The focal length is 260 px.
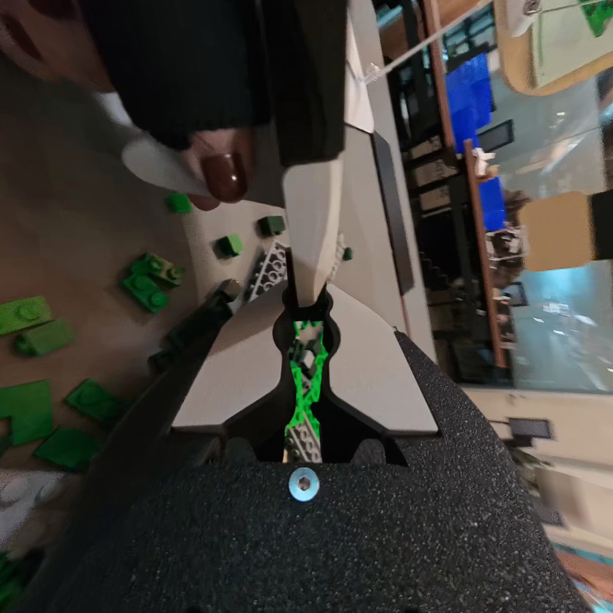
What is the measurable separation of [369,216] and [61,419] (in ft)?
1.072

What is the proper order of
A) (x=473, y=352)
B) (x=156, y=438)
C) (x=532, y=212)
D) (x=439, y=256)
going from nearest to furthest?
(x=156, y=438) → (x=532, y=212) → (x=439, y=256) → (x=473, y=352)

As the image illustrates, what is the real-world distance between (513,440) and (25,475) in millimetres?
3337

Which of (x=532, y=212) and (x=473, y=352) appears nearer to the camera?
(x=532, y=212)

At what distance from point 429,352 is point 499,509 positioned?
51.0cm

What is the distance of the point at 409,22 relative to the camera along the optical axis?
1.327 meters

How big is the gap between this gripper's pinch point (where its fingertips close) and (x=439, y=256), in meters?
1.581

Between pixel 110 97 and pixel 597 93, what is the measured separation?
4.254 meters

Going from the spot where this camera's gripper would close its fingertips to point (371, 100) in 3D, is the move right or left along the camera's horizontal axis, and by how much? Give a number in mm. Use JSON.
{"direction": "right", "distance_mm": 99}

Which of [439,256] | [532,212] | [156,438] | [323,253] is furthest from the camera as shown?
[439,256]

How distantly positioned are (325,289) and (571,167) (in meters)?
3.976

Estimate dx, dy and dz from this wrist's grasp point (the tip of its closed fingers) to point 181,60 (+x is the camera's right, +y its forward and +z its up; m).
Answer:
(-0.024, -0.095, 0.037)

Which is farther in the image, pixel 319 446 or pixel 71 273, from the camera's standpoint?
pixel 319 446

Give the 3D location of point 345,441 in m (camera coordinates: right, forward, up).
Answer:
(0.011, 0.073, -0.038)

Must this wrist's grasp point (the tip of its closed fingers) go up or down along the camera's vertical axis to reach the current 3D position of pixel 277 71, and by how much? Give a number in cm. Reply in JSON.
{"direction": "up", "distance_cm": 3.9}

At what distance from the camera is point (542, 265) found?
1.255 metres

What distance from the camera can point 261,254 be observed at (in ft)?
0.525

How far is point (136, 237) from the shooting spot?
0.339 ft

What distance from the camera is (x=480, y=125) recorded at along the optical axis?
1554 millimetres

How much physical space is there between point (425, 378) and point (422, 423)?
0.051ft

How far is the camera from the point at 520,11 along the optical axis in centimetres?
21.6

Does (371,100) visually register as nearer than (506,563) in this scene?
No

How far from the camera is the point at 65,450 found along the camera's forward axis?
77 millimetres

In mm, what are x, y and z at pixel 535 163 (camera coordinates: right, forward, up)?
(2473, 2776, 1546)

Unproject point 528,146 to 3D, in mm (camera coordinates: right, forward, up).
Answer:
(2399, 2778, 1726)

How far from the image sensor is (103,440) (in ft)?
0.284

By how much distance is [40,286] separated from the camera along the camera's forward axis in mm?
80
